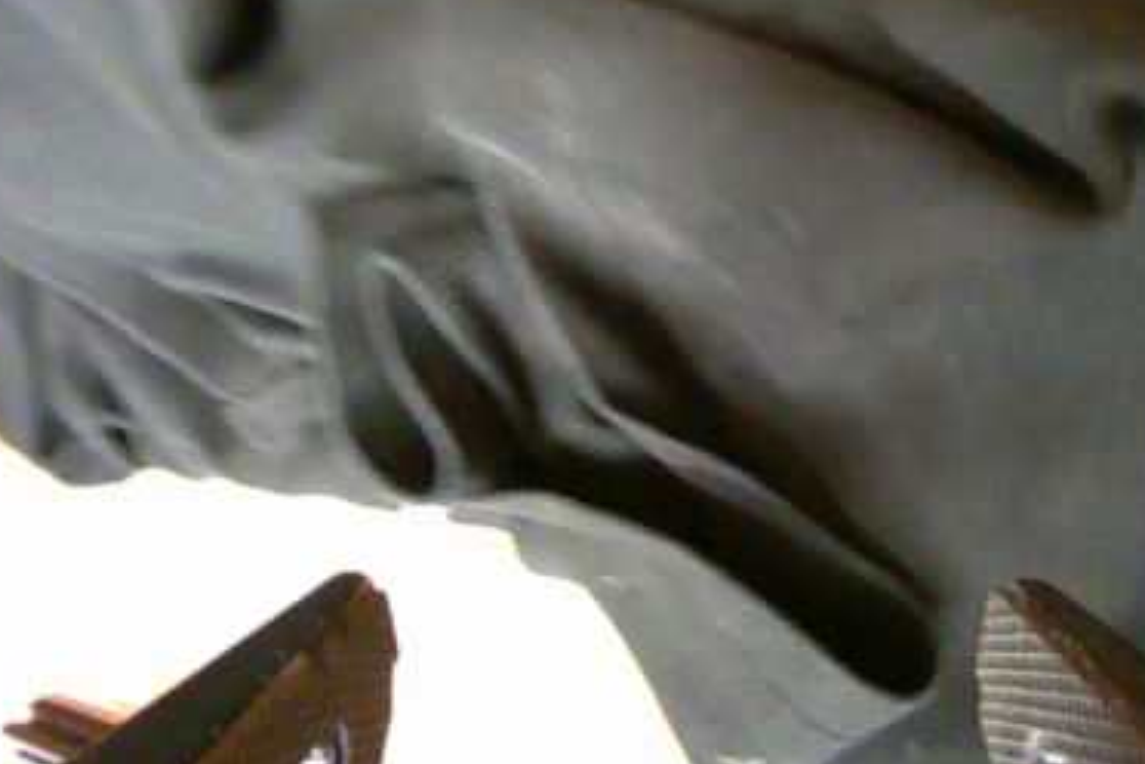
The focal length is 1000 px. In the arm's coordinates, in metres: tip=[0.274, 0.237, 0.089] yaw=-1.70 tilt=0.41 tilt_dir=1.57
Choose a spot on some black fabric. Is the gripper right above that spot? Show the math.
Black fabric: pixel (860, 158)
Going straight down, the gripper lands at: (854, 321)
Offset right in the picture ≈ -0.001 m
Offset up in the picture ≈ 0.027 m
Picture right, in the arm's axes = (cos(yaw), sin(yaw)) = (cos(-1.70), sin(-1.70)) = (-0.129, -0.992)
Picture up, in the arm's axes = (-sin(yaw), cos(yaw)) = (0.992, -0.129)
Move = offset right · picture right + offset up · picture up = -0.001 · (-0.129, -0.992) + 0.027 · (0.992, -0.129) = (0.027, -0.002) m
Goal = tip + move = (0.274, 0.237) + (0.027, -0.002) = (0.301, 0.235) m
Length of the move = √(0.027² + (-0.002)²) = 0.027 m
Lined up (within 0.02 m)? 0.027 ≥ 0.02, so no
